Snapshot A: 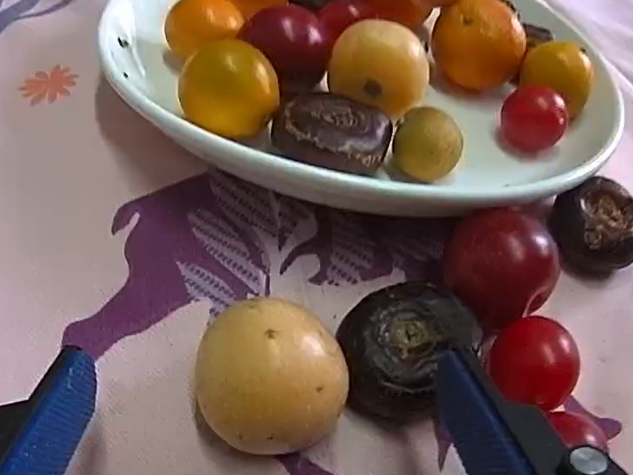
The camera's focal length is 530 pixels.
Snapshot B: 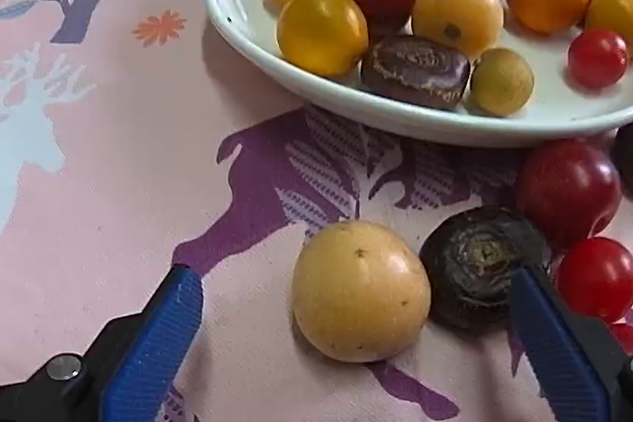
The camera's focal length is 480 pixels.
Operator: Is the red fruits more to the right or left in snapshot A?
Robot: Right.
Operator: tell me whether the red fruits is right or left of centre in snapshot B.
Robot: Right.
